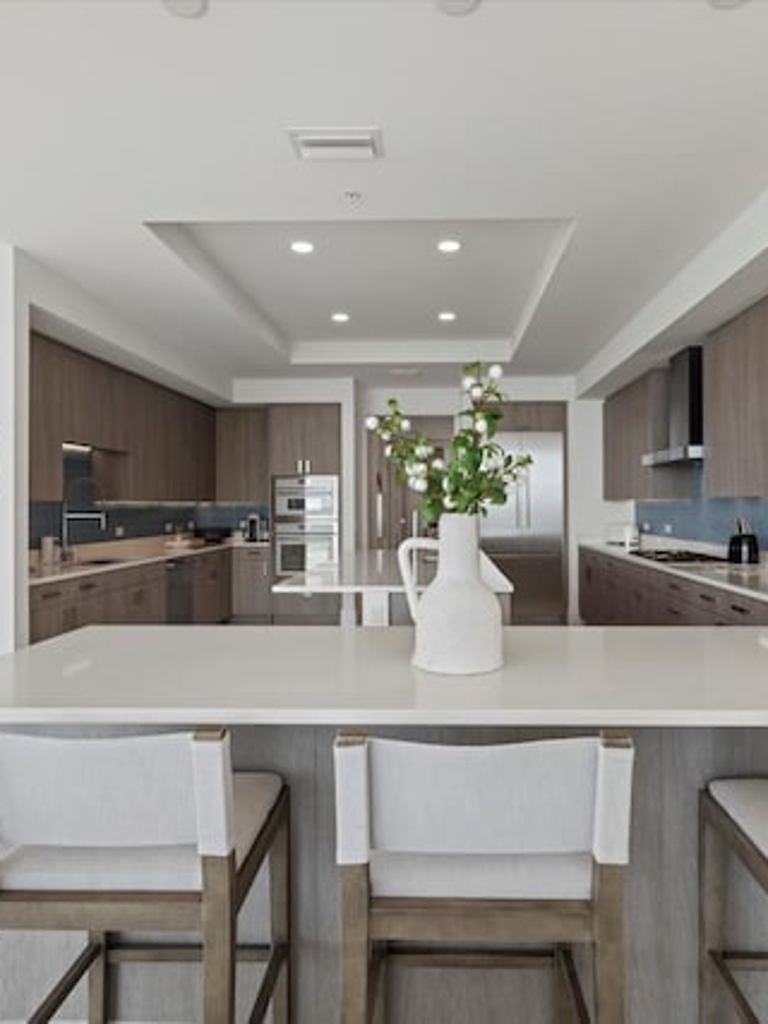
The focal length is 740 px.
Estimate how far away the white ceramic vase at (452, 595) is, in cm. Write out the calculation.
Endpoints: (446, 513), (465, 675)
True size ≈ 36.7 cm
Size in the image = √((465 - 446)² + (675 - 513)²) = 163 px
Distance from the camera = focal length · true size / size in the image = 740 · 36.7 / 163 = 166.6 cm
